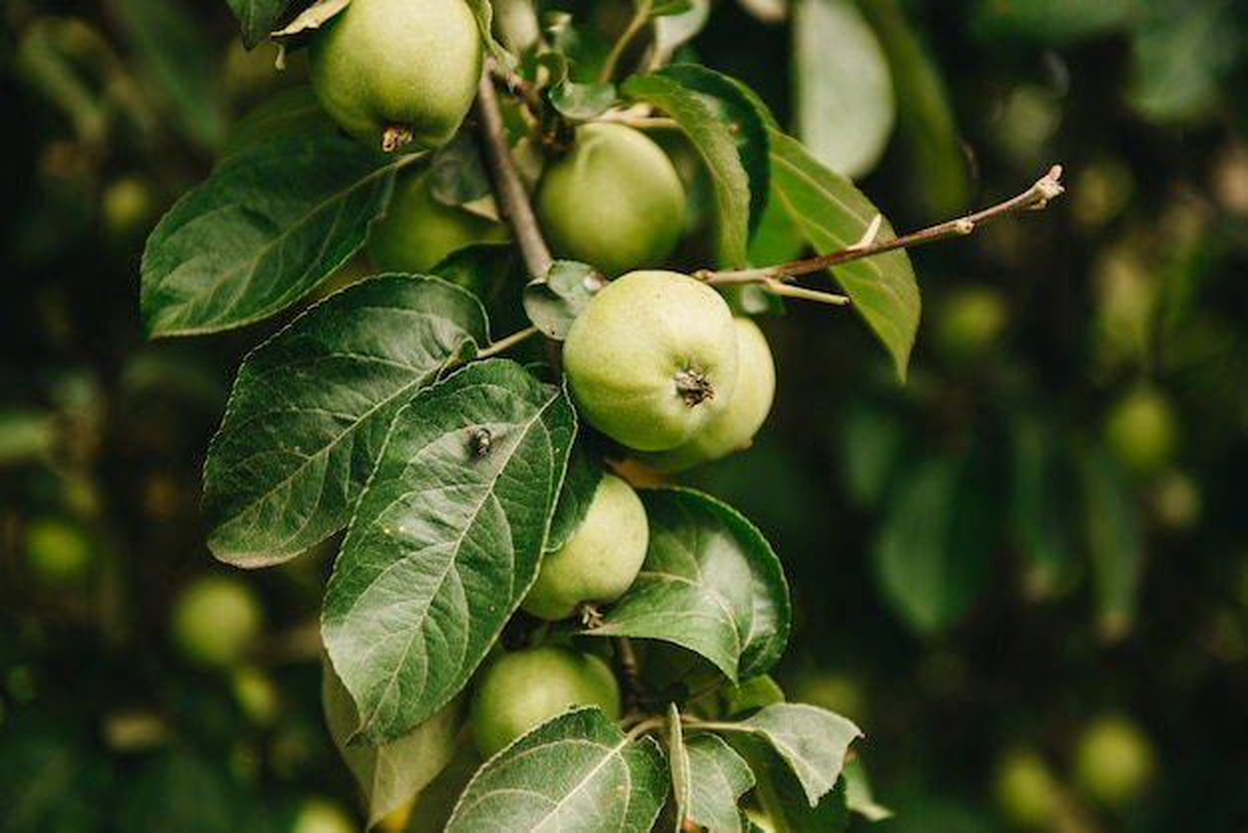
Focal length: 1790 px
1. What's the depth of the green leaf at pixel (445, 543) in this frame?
43.8 centimeters
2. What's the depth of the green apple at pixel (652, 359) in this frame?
43.8 centimeters
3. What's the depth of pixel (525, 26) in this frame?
51.8 centimeters
